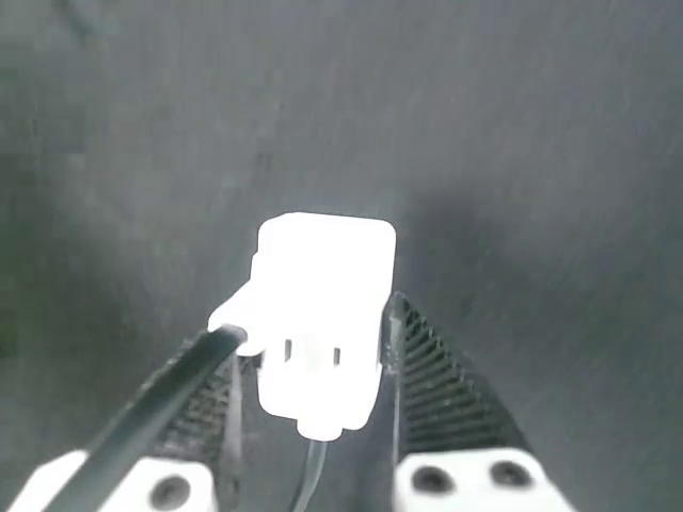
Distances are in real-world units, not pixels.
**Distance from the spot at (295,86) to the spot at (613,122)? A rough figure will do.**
12 centimetres

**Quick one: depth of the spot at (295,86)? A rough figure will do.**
18 centimetres

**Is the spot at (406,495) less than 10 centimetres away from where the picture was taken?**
yes

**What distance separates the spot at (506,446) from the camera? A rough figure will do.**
8 centimetres

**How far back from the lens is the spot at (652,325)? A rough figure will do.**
19 centimetres

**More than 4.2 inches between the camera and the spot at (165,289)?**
yes

